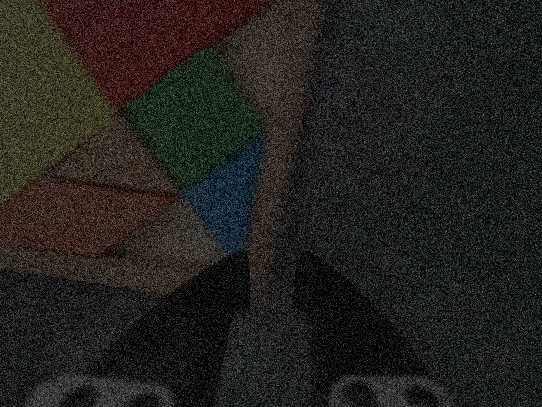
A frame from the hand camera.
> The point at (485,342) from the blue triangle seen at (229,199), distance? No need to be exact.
Around 5 inches.
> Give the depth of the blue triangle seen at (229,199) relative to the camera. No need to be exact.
Roughly 6 inches from the viewpoint.
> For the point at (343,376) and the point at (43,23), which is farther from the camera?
The point at (43,23) is farther.
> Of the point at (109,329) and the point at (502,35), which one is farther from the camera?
The point at (109,329) is further away.
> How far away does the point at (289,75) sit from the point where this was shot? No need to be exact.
It's about 6 inches away.
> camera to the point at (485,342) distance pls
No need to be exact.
About 6 inches from the camera.
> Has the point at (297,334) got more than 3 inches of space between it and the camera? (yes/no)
yes
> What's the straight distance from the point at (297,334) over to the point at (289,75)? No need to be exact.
About 4 inches apart.
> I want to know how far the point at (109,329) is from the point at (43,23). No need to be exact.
That's roughly 5 inches.
